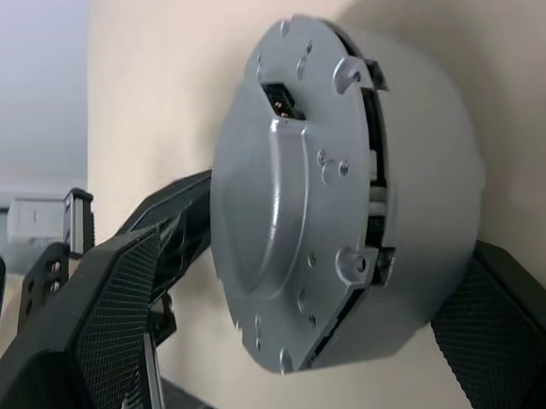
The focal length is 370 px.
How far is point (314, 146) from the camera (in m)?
0.08
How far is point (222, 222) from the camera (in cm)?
11.2
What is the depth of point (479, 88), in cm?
9.1
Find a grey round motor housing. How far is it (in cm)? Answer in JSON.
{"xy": [348, 179], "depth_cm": 6.7}
